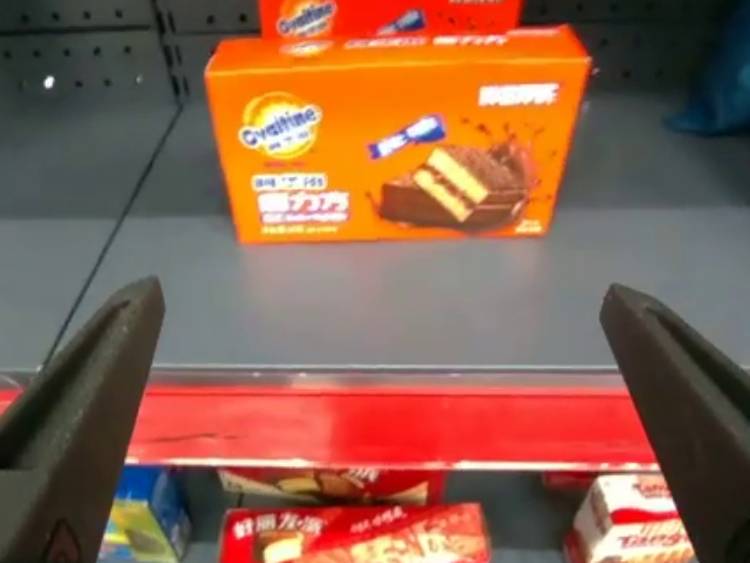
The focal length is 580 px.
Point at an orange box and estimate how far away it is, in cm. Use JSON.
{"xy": [393, 137], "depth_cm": 27.1}
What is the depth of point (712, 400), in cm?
8.8
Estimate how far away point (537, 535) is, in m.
0.601
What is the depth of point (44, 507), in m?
0.072
